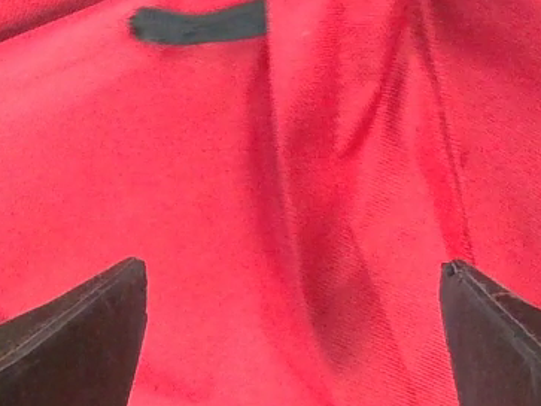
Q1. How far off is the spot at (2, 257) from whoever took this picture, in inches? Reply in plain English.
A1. The z-distance from the camera to the spot at (2, 257) is 8.6 inches.

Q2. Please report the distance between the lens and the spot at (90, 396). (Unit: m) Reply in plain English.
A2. Measured from the camera, the spot at (90, 396) is 0.112 metres away.

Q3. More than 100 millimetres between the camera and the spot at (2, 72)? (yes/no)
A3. yes

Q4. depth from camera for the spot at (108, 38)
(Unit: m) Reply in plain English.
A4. The z-distance from the camera to the spot at (108, 38) is 0.190 metres.

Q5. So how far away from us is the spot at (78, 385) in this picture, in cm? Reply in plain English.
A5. The z-distance from the camera to the spot at (78, 385) is 10.7 centimetres.

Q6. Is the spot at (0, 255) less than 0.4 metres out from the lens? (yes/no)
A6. yes

